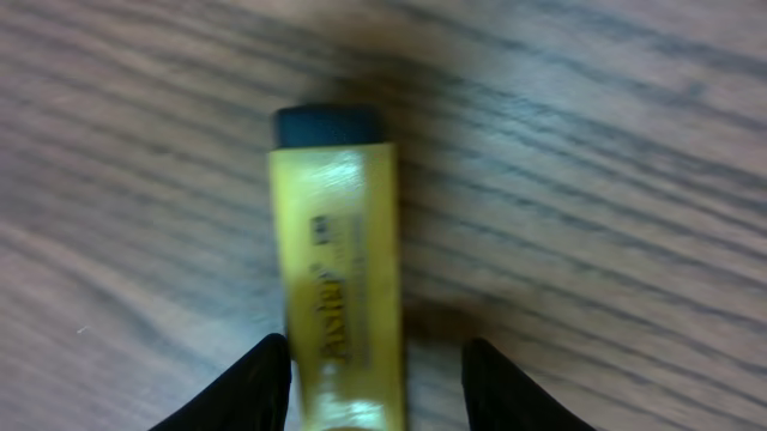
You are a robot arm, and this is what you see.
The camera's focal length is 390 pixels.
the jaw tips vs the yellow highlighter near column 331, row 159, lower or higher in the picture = lower
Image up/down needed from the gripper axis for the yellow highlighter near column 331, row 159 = up
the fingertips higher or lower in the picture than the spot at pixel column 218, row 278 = lower
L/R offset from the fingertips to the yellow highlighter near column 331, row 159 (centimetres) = left by 0.9
